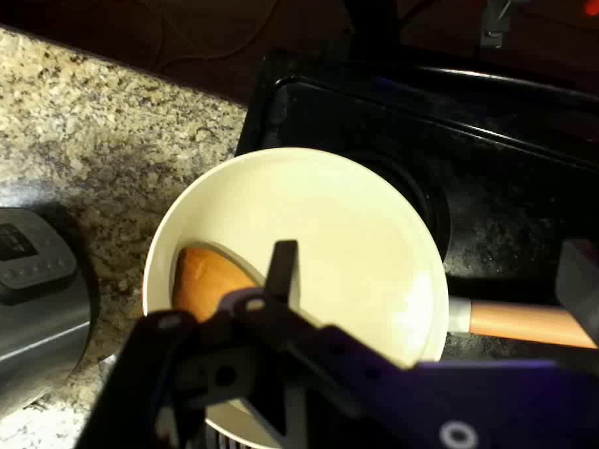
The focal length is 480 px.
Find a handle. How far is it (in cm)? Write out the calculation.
Location: (536, 323)
Opposite edges: (521, 339), (525, 304)
Size in the image = √((525 − 521)² + (339 − 304)²) = 35 px
Real size ≈ 3.1 cm
Distance from the camera = focal length × real size / size in the image = 480 × 3.1 / 35 = 42.5 cm
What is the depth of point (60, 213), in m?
0.60
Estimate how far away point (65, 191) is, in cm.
59.5
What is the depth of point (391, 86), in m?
0.48
